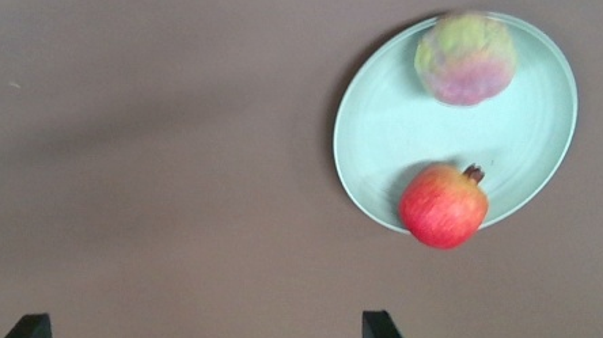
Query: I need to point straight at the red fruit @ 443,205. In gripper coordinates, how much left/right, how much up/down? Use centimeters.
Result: 19.7 right, then 4.6 down
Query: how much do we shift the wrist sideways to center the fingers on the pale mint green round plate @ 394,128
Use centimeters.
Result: 15.9 right
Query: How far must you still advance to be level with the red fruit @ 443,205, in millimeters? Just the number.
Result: 309
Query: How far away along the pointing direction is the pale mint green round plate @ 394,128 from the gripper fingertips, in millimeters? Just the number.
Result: 339
